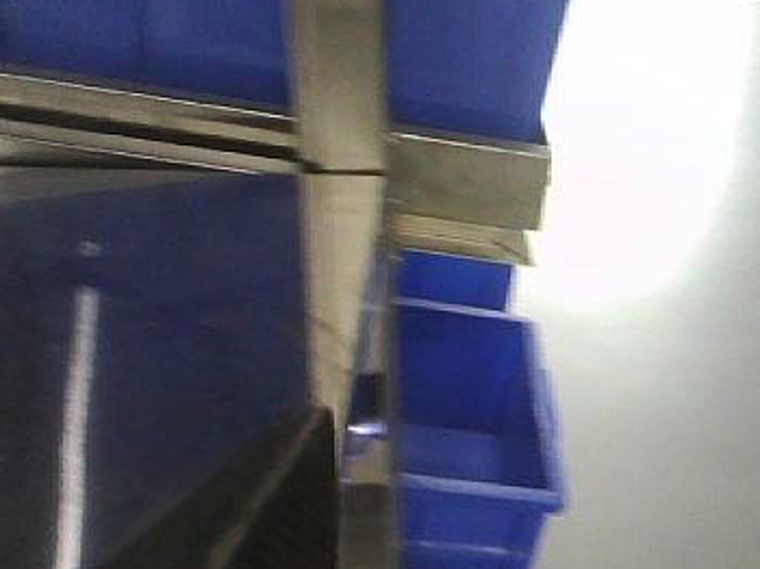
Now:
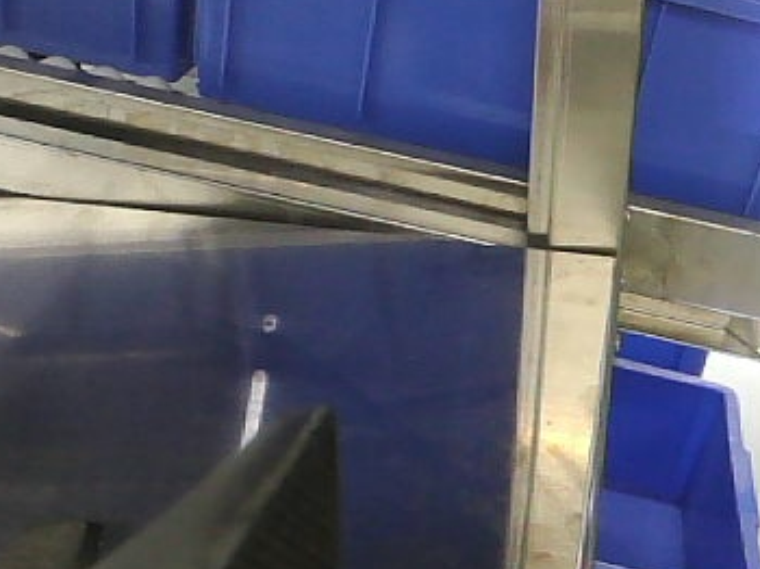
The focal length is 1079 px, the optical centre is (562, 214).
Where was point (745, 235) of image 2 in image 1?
[498, 152]
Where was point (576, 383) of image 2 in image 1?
[340, 269]
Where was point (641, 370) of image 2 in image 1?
[449, 309]
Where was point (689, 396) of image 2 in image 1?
[494, 329]
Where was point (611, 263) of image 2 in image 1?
[379, 182]
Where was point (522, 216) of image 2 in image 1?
[293, 148]
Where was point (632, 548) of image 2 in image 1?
[448, 468]
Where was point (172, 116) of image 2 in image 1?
out of view
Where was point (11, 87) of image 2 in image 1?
out of view
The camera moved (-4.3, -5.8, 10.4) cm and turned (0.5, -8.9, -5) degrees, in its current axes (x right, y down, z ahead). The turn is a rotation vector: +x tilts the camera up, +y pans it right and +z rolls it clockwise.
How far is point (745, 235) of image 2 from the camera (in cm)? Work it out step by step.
Match in image 1: (498, 152)
Lens distortion: small
Without the rotation = (498, 152) rotated by (-0.5, 8.9, 5) degrees = (671, 163)
Disparity in x = 671 - 745 = -74 px
Pixels from centre = 671 - 562 = 109 px
Depth = (focal length * move right - pixels from centre * move ahead) / disparity = (1079 * (-4.3) - 109 * 10.4) / (-74) = (-4639.7 - 1133.6) / (-74) = -5773.3 / (-74) = 78.0 cm
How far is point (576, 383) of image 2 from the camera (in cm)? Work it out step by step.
Match in image 1: (340, 269)
Lens distortion: small
Without the rotation = (340, 269) rotated by (-0.5, 8.9, 5) degrees = (506, 265)
Disparity in y = 265 - 383 = -118 px
Pixels from centre = 265 - 214 = 51 px
Depth = (focal length * move down - pixels from centre * move ahead) / disparity = (1079 * (-5.8) - 51 * 10.4) / (-118) = (-6258.2 - 530.4) / (-118) = -6788.6 / (-118) = 57.5 cm
